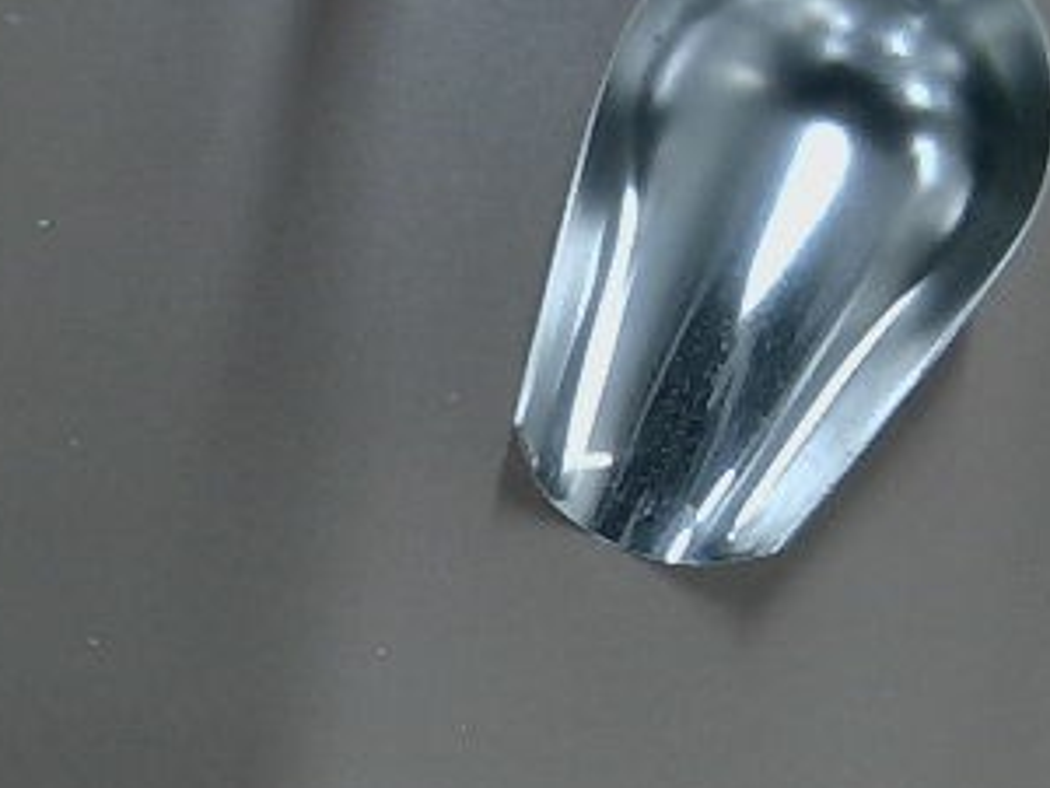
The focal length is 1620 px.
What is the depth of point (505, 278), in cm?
39.0
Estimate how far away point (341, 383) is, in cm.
39.0
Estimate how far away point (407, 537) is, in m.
0.387
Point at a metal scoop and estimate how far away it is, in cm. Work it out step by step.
Location: (810, 173)
Edges: (611, 72), (1030, 211)
Span in the image = √((1030 − 611)² + (211 − 72)²) = 441 px
Actual span ≈ 9.5 cm
Distance from the camera = focal length × actual span / span in the image = 1620 × 9.5 / 441 = 34.9 cm
